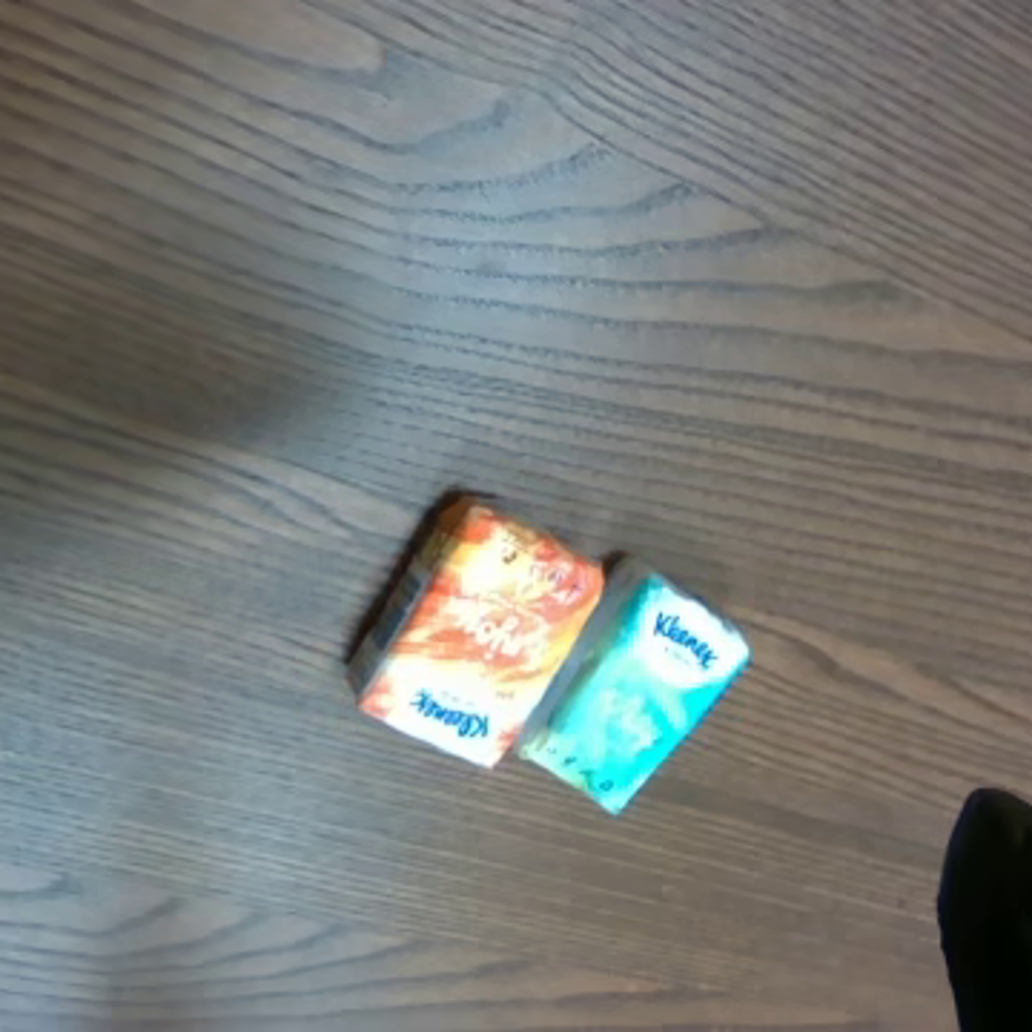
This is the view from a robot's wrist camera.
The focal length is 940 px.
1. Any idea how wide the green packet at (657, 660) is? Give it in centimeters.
Somewhere near 4.7 cm.
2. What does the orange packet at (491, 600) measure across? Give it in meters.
I'd say 0.058 m.
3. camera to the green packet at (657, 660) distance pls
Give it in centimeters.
The camera is 29.8 cm from the green packet at (657, 660).
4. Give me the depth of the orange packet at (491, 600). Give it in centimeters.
It's roughly 28.4 cm from the lens.
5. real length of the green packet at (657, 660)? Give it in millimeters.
It's about 74 mm long.
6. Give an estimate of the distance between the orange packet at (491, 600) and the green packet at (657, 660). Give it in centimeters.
I get 6.0 cm.
